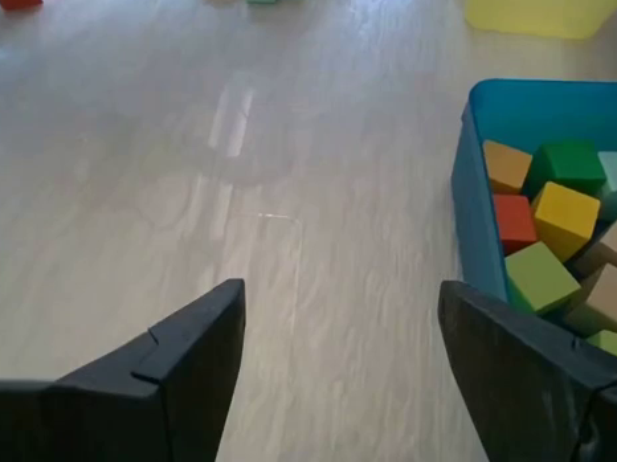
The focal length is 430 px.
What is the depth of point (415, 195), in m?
0.29
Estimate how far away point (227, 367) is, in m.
0.09
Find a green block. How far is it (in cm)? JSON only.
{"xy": [544, 285], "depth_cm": 21.2}
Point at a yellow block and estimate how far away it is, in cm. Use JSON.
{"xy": [566, 208], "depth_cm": 23.5}
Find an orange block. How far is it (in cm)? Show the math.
Pixel: (515, 223)
Endpoints: (509, 194), (520, 249)
Apparent span = sqrt((520 - 509)**2 + (249 - 194)**2) = 56 px
Actual span ~ 3.2 cm
Distance from the camera = focal length * actual span / apparent span = 430 * 3.2 / 56 = 24.6 cm
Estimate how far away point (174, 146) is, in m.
0.32
